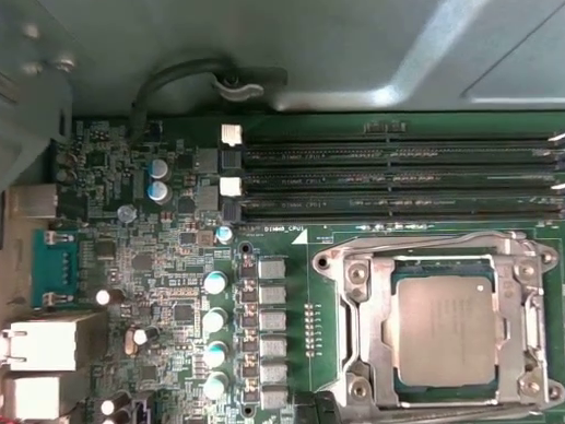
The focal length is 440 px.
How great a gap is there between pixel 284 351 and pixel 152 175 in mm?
88

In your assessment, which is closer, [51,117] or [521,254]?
[51,117]

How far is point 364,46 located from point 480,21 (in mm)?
35

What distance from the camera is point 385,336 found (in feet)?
0.558

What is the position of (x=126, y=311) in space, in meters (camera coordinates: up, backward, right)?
(-0.041, -0.177, -0.065)

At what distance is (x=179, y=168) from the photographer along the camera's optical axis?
0.183 metres

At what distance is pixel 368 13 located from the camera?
0.405ft

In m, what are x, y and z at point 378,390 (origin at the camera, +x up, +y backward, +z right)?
(-0.071, -0.168, 0.038)

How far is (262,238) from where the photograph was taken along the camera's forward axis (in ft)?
0.591

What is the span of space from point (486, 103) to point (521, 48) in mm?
47

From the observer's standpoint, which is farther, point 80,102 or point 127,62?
point 80,102

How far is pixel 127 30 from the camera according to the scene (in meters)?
0.124

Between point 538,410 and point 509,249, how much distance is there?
0.220 ft

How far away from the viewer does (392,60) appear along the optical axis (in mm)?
150

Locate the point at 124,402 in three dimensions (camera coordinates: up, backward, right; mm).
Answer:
(-75, -166, -62)

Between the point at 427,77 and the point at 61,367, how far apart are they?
6.49 inches

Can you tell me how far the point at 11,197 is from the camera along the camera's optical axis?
0.507 ft

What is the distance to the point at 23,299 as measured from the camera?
15.9 centimetres

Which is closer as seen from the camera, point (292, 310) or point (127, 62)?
point (127, 62)

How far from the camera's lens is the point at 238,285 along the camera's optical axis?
0.178 m
